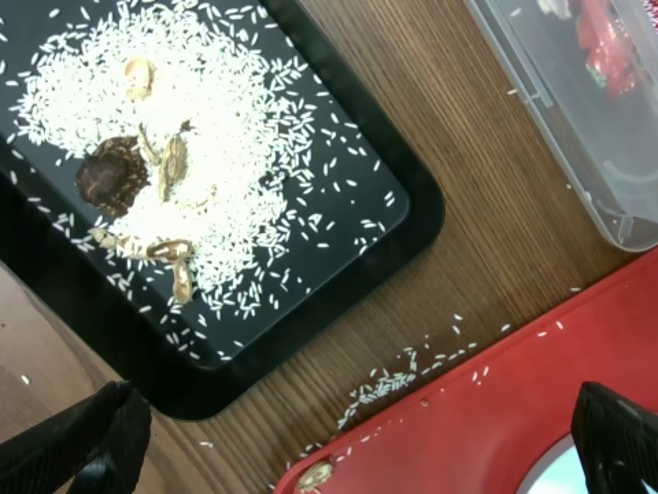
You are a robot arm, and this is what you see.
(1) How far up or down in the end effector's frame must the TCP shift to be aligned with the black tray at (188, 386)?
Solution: Down: 11.4 centimetres.
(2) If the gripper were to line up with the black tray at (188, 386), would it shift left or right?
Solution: Left.
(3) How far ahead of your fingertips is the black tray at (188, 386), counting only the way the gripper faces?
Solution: About 12.5 centimetres.
